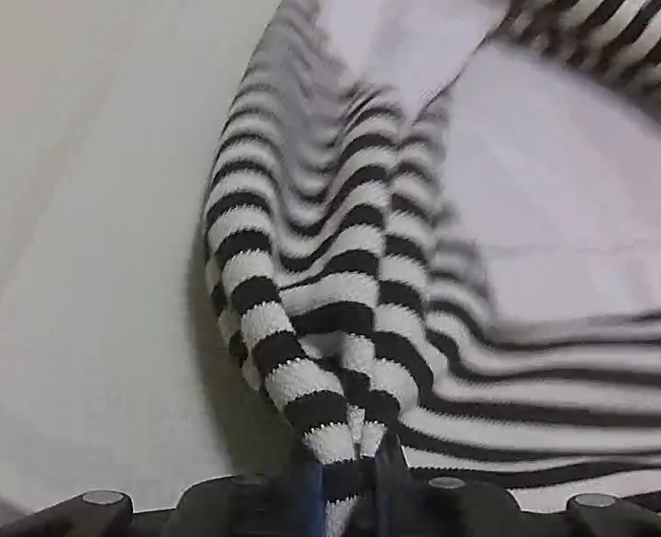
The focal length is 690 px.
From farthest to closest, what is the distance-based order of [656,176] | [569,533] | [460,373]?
1. [656,176]
2. [460,373]
3. [569,533]

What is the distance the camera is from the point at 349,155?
0.743 feet

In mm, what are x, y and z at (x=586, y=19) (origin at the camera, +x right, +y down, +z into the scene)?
(117, -116, 285)

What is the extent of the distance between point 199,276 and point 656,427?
0.544 ft

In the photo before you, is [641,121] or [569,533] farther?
[641,121]

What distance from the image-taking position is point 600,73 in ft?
1.001

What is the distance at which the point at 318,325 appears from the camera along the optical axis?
176mm

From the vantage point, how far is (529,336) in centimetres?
22.5

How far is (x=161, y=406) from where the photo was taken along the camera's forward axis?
0.645ft

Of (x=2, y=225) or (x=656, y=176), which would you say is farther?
(x=656, y=176)

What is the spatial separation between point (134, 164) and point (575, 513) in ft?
0.634

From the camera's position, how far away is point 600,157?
0.277 metres

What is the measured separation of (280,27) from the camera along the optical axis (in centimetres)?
26.1

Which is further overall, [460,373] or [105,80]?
[105,80]

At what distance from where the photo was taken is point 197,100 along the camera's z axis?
0.253 metres

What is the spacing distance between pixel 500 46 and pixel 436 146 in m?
0.086

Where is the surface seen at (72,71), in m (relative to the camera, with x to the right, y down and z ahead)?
(-0.101, -0.078, 0.247)

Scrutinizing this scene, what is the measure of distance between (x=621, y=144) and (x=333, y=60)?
0.134m

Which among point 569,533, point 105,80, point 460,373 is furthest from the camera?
point 105,80

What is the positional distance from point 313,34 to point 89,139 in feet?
0.326

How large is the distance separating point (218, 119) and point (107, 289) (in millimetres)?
79

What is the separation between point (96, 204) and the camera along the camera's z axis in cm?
22.3

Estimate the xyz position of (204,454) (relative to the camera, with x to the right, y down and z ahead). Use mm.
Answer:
(-37, 54, 192)
